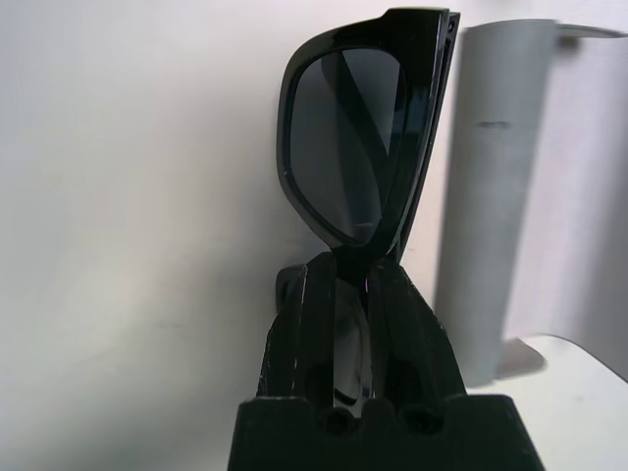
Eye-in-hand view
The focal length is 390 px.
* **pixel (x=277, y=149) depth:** 14.1 cm
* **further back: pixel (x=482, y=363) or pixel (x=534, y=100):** pixel (x=482, y=363)
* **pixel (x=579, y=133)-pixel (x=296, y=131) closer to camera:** pixel (x=296, y=131)
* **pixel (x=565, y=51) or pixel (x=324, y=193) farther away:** pixel (x=565, y=51)
